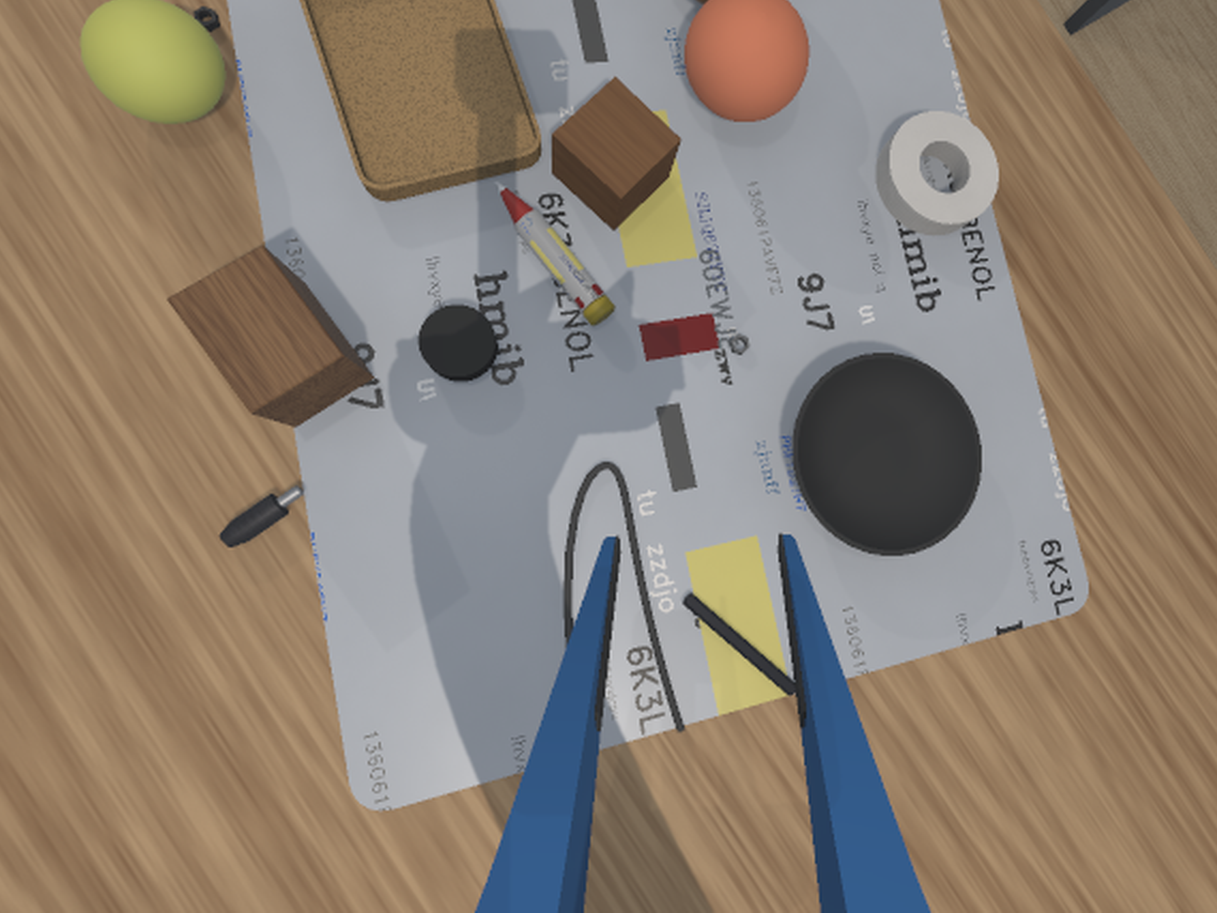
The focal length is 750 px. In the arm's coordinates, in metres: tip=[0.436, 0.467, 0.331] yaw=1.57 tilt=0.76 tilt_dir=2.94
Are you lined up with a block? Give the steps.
Block: at (270, 338)
Where the gripper would land if it went straight down: (607, 520)
Error right in the picture ≈ -0.143 m
Error up in the picture ≈ 0.077 m
Picture right, in the arm's axes = (cos(yaw), sin(yaw)) = (cos(1.57), sin(1.57)) = (0.001, 1.000)
Picture up, in the arm's axes = (-sin(yaw), cos(yaw)) = (-1.000, 0.001)
Move = error right × picture right + error up × picture up = -0.143 × (0.001, 1.000) + 0.077 × (-1.000, 0.001) = (-0.077, -0.143) m
Goal = tip + move = (0.436, 0.467) + (-0.077, -0.143) = (0.359, 0.324) m
Distance to move = √((-0.077)² + (-0.143)²) = 0.162 m
Lined up (within 0.02 m)? 0.162 ≥ 0.02, so no
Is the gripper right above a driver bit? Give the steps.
Driver bit: at (738, 644)
Where the gripper would land if it went straight down: (607, 520)
Error right in the picture ≈ 0.068 m
Error up in the picture ≈ -0.064 m
Picture right, in the arm's axes = (cos(yaw), sin(yaw)) = (cos(1.57), sin(1.57)) = (0.001, 1.000)
Picture up, in the arm's axes = (-sin(yaw), cos(yaw)) = (-1.000, 0.001)
Move = error right × picture right + error up × picture up = 0.068 × (0.001, 1.000) + (-0.064) × (-1.000, 0.001) = (0.064, 0.068) m
Goal = tip + move = (0.436, 0.467) + (0.064, 0.068) = (0.500, 0.535) m
Distance to move = √(0.064² + 0.068²) = 0.093 m
Lined up (within 0.02 m)? 0.093 ≥ 0.02, so no
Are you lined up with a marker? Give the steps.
Marker: at (557, 259)
Where the gripper would land if it went straight down: (607, 520)
Error right in the picture ≈ -0.027 m
Error up in the picture ≈ 0.132 m
Picture right, in the arm's axes = (cos(yaw), sin(yaw)) = (cos(1.57), sin(1.57)) = (0.001, 1.000)
Picture up, in the arm's axes = (-sin(yaw), cos(yaw)) = (-1.000, 0.001)
Move = error right × picture right + error up × picture up = -0.027 × (0.001, 1.000) + 0.132 × (-1.000, 0.001) = (-0.132, -0.027) m
Goal = tip + move = (0.436, 0.467) + (-0.132, -0.027) = (0.304, 0.440) m
Distance to move = √((-0.132)² + (-0.027)²) = 0.135 m
Lined up (within 0.02 m)? 0.135 ≥ 0.02, so no
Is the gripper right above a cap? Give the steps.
Cap: at (458, 343)
Where the gripper would land if it went straight down: (607, 520)
Error right in the picture ≈ -0.074 m
Error up in the picture ≈ 0.087 m
Picture right, in the arm's axes = (cos(yaw), sin(yaw)) = (cos(1.57), sin(1.57)) = (0.001, 1.000)
Picture up, in the arm's axes = (-sin(yaw), cos(yaw)) = (-1.000, 0.001)
Move = error right × picture right + error up × picture up = -0.074 × (0.001, 1.000) + 0.087 × (-1.000, 0.001) = (-0.087, -0.074) m
Goal = tip + move = (0.436, 0.467) + (-0.087, -0.074) = (0.349, 0.393) m
Distance to move = √((-0.087)² + (-0.074)²) = 0.114 m
Lined up (within 0.02 m)? 0.114 ≥ 0.02, so no
